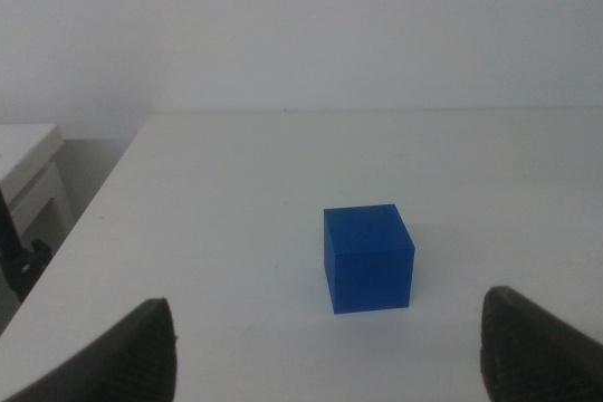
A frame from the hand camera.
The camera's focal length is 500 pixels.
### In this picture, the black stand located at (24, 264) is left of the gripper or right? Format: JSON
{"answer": "left"}

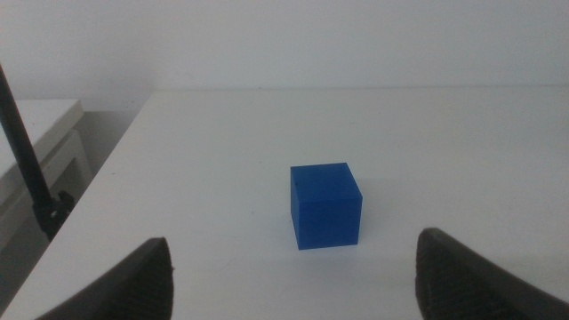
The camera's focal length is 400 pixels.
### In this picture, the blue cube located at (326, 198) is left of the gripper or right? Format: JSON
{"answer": "right"}

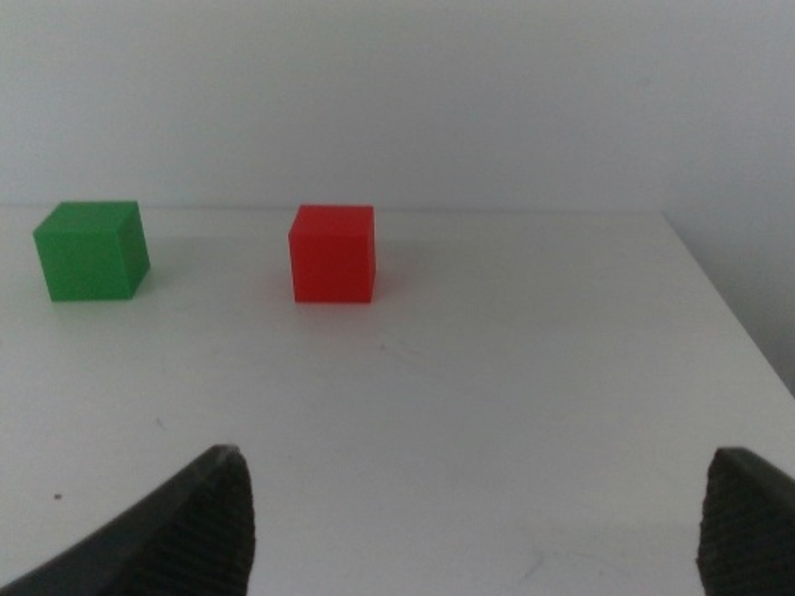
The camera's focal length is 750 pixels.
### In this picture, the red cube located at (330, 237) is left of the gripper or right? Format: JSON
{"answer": "left"}

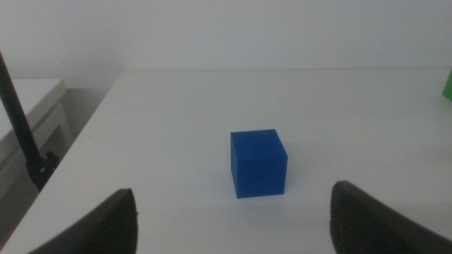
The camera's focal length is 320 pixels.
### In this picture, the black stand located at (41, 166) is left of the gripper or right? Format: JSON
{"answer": "left"}

